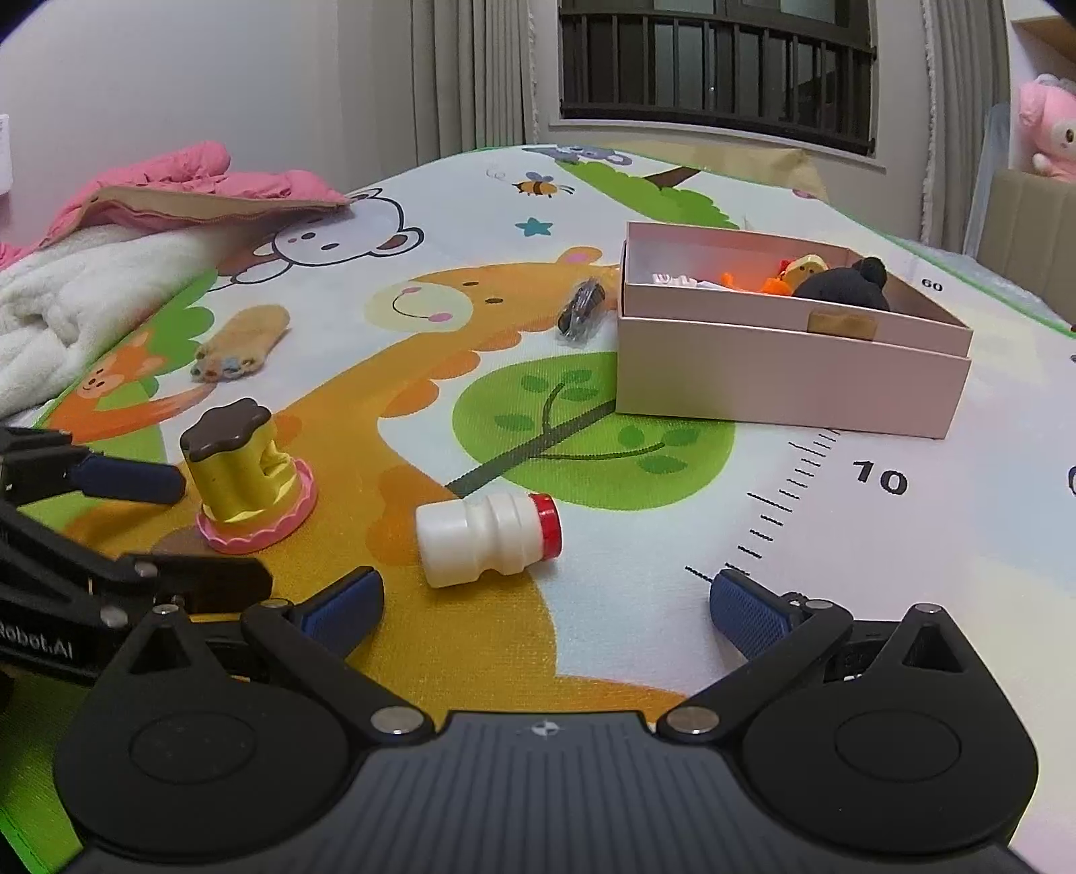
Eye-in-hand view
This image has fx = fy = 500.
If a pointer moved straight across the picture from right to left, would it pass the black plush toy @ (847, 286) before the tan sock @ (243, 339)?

yes

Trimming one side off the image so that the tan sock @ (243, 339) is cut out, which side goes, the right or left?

left

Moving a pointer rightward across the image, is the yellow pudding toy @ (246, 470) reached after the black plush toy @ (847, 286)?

no

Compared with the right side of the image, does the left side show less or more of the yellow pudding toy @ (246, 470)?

more

